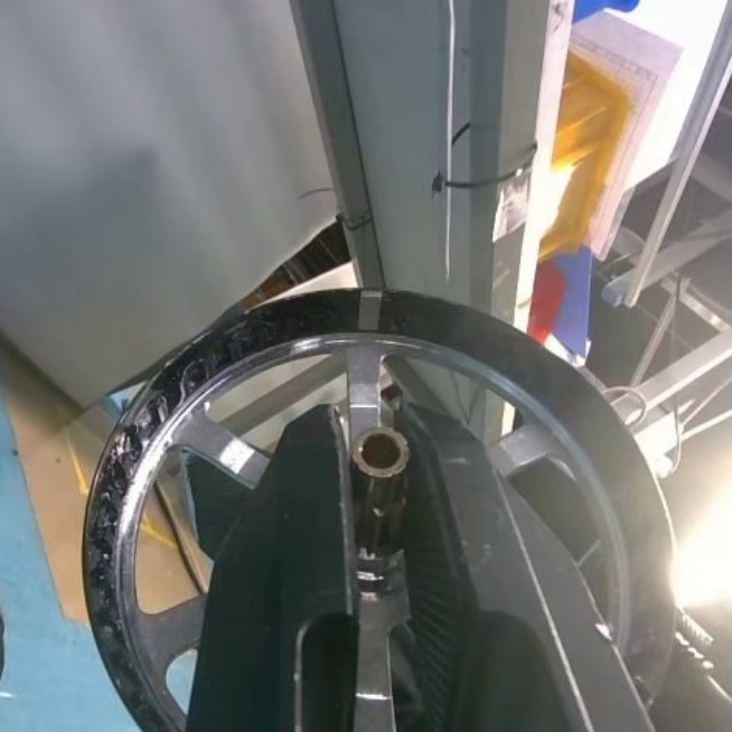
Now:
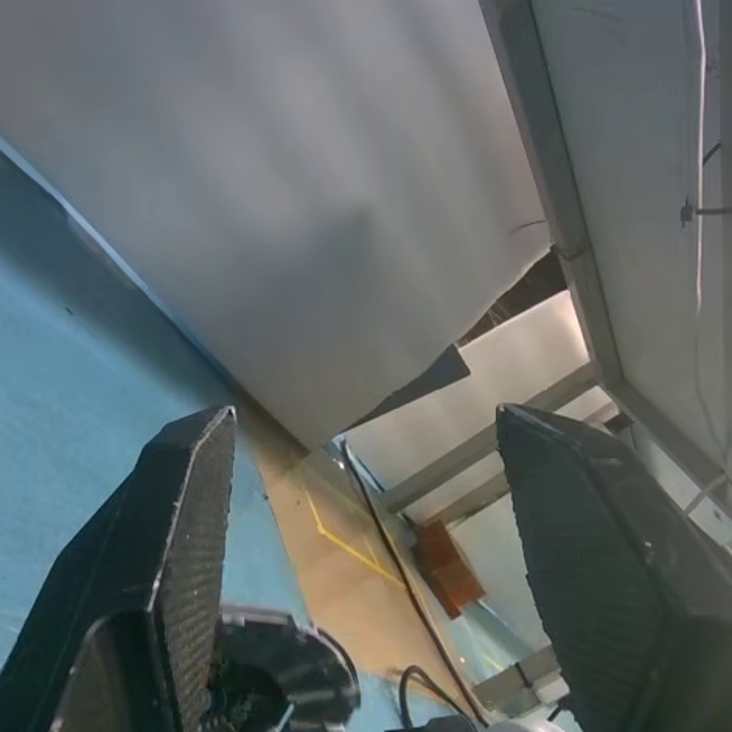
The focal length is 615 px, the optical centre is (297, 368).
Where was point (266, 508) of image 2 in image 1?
[14, 465]
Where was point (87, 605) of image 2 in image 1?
on the gripper
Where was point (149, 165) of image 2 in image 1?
out of view
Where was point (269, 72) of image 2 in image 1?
out of view
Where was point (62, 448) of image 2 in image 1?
out of view
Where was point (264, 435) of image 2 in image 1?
[27, 389]
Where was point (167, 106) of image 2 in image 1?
out of view
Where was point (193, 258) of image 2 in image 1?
out of view
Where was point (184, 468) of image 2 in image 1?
on the gripper
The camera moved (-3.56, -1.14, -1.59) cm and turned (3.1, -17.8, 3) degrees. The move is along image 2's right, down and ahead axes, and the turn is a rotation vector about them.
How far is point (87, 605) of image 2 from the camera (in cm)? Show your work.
Match in image 1: it moves with the camera, so can't triangulate
Depth ≈ 6.2 cm
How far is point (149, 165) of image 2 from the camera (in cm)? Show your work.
Match in image 1: out of view, so can't triangulate
Depth ≈ 58.5 cm
